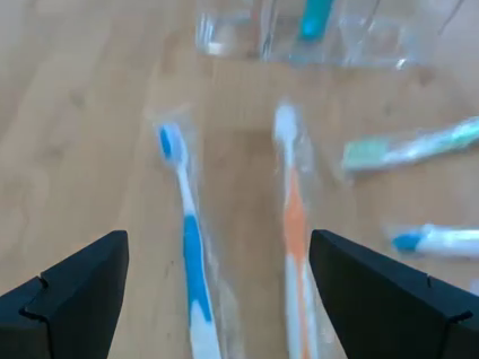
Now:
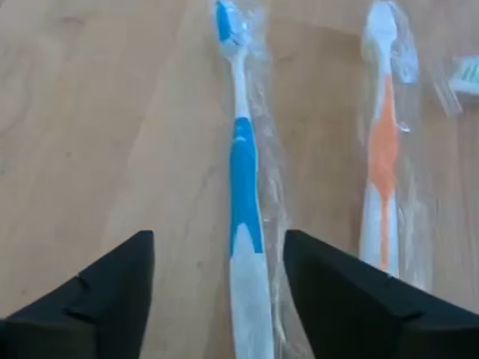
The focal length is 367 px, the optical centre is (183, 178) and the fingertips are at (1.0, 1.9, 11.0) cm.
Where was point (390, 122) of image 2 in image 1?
[297, 205]
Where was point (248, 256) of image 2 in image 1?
[201, 325]
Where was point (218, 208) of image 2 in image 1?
[178, 290]
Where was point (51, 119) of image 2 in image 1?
[46, 235]
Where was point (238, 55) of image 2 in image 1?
[181, 166]
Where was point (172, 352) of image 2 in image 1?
out of view
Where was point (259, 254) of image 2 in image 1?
[209, 322]
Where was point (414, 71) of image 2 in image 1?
[310, 161]
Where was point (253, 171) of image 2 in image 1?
[200, 257]
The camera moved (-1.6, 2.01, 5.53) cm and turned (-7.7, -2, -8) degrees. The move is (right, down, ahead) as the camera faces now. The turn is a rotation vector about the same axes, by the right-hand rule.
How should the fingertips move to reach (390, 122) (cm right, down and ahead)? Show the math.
Match in image 1: (297, 205)
Lens distortion: small
Corrected for the turn = (297, 205) rotated by (7.7, 2, 8) degrees = (309, 172)
Shift in x = 309 - 390 = -81 px
Pixels from centre = 309 - 183 = 126 px
Depth = (focal length · move right - pixels from centre · move ahead) / shift = (367 · (-1.6) - 126 · 5.53) / (-81) = (-587.2 - 696.78) / (-81) = -1283.98 / (-81) = 15.9 cm
Right of the camera = (x - centre x) · depth / focal length = (390 - 183) · 15.9 / 367 = 9.0 cm
Down from the camera = (y - centre y) · depth / focal length = (122 - 178) · 15.9 / 367 = -2.4 cm
From the fingertips = (right, down, depth) - fingertips = (9.0, -2.4, 15.9) - (1.0, 1.9, 11.0) = (8.0, -4.3, 4.9) cm
Between the fingers? no
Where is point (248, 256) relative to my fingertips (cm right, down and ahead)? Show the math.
Match in image 1: (201, 325)
Lens distortion: small
Corrected for the turn = (201, 325) rotated by (7.7, 2, 8) degrees = (196, 273)
Shift in x = 196 - 248 = -52 px
Pixels from centre = 196 - 183 = 13 px
Depth = (focal length · move right - pixels from centre · move ahead) / shift = (367 · (-1.6) - 13 · 5.53) / (-52) = (-587.2 - 71.89) / (-52) = -659.09 / (-52) = 12.7 cm
Right of the camera = (x - centre x) · depth / focal length = (248 - 183) · 12.7 / 367 = 2.2 cm
Down from the camera = (y - centre y) · depth / focal length = (256 - 178) · 12.7 / 367 = 2.7 cm
From the fingertips = (right, down, depth) - fingertips = (2.2, 2.7, 12.7) - (1.0, 1.9, 11.0) = (1.2, 0.8, 1.7) cm
Between the fingers? maybe
